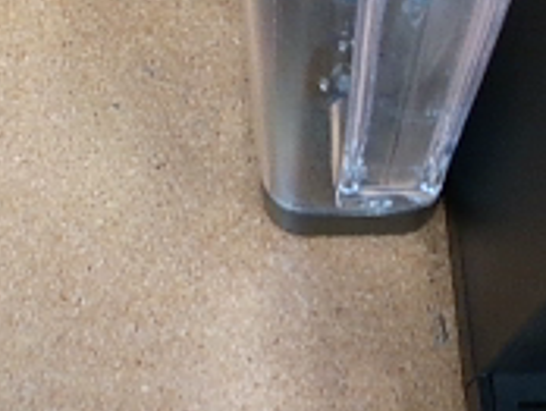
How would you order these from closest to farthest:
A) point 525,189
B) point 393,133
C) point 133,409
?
point 393,133, point 525,189, point 133,409

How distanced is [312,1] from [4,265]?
230 millimetres

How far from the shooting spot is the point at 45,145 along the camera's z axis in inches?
17.09

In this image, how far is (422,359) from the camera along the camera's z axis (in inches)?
15.64

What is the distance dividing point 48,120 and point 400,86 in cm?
27.3

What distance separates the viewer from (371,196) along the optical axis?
0.26 m

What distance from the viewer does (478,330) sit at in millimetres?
359

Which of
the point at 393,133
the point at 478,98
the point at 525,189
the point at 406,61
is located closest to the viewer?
the point at 406,61

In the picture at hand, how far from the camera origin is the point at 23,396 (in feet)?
1.30

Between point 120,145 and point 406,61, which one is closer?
point 406,61

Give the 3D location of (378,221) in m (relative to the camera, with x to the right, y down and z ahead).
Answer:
(0.044, 0.007, 0.401)

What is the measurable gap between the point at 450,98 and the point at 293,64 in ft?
0.26

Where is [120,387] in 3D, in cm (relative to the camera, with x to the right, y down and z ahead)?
(-6.2, 7.3, 39.6)

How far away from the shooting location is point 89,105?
0.44m

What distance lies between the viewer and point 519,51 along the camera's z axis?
273 mm

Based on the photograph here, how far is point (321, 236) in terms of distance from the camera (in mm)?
415

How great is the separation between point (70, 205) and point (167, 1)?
11.1 cm

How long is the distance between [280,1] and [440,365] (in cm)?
20.3

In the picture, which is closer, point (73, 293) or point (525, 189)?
point (525, 189)

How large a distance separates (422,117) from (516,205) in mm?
90

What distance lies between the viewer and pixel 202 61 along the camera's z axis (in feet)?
1.47

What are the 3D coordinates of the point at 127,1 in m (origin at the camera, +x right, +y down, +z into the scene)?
(-0.070, -0.098, 0.460)

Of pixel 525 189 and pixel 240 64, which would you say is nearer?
pixel 525 189
